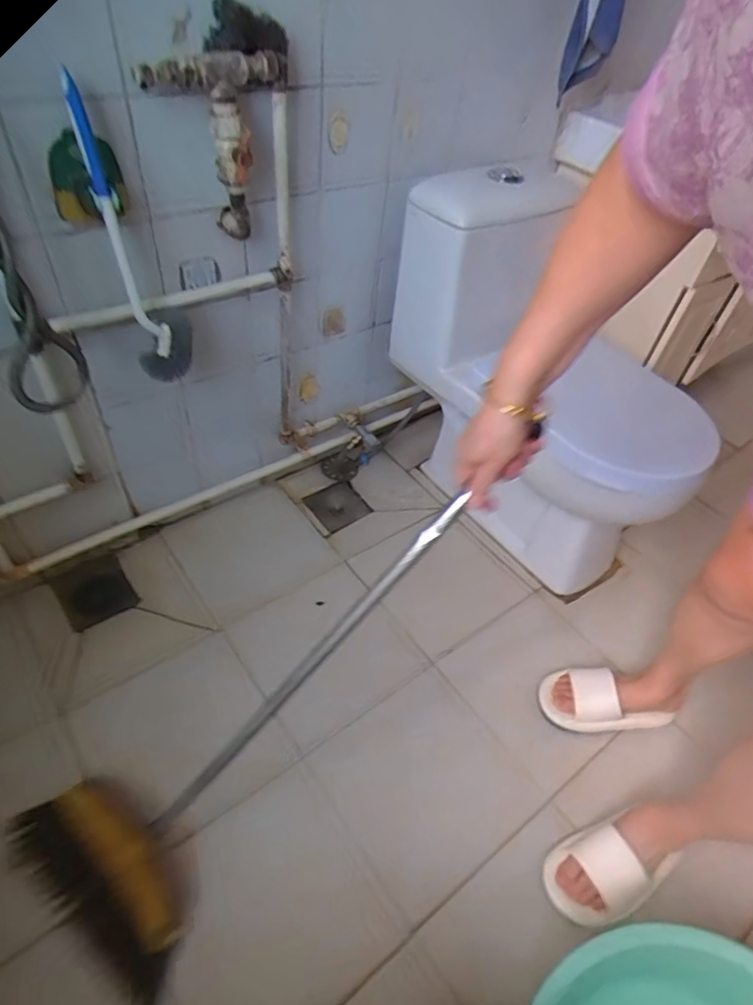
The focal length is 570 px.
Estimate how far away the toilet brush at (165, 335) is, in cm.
79.3
